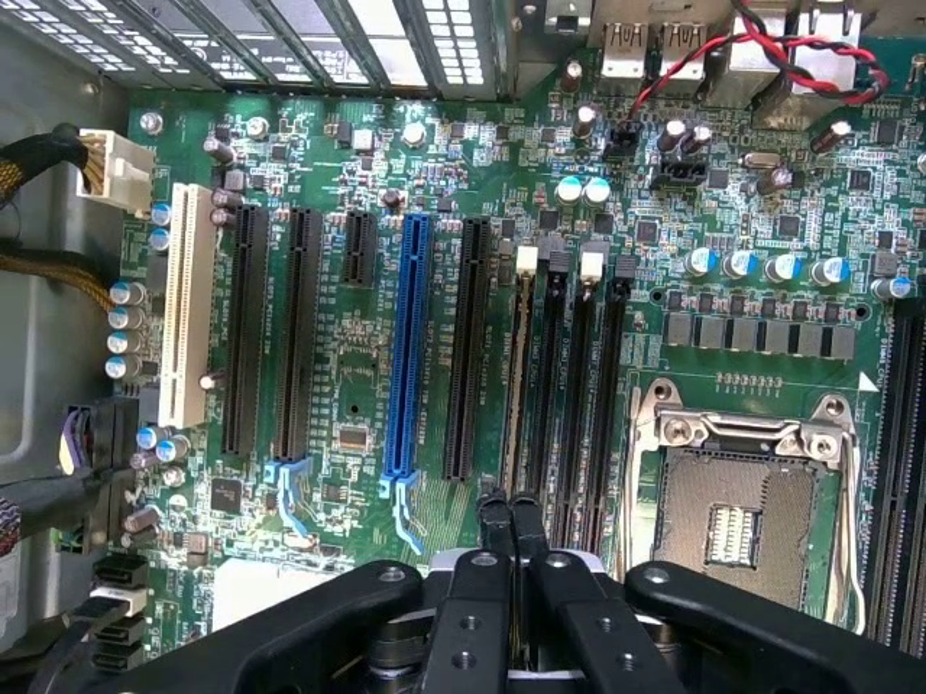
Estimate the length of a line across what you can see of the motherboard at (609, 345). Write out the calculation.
Actual size ≈ 27.1 cm
Opposite edges: (122, 364), (894, 335)
Size in pixels = √((894 − 122)² + (364 − 335)²) = 773 px
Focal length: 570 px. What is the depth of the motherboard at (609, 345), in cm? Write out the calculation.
Distance from the camera = focal length × actual size / size in pixels = 570 × 27.1 / 773 = 20.0 cm
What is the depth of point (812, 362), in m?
0.189
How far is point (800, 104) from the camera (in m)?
0.167
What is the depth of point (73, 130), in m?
0.195
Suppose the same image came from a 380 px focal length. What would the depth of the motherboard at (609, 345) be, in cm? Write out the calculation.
Distance from the camera = focal length × actual size / size in pixels = 380 × 27.1 / 773 = 13.3 cm
